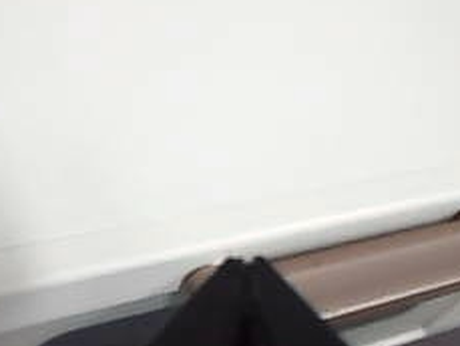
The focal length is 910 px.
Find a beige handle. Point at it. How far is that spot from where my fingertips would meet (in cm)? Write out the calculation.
Where the fingertips would meet: pixel (251, 323), depth ≈ 12.3 cm
Beige handle: pixel (352, 282), depth ≈ 30.7 cm
Ahead = object depth - fingertip depth = 30.7 - 12.3 = 18.4 cm
Right of the fingertips ≈ 3.6 cm
Down from the fingertips ≈ 3.1 cm
Straight-line distance = sqrt(ahead^2 + right^2 + down^2) = sqrt(18.4^2 + 3.6^2 + 3.1^2) = 19.0 cm
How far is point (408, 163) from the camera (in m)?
0.340
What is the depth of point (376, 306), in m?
0.307
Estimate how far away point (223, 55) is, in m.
0.339
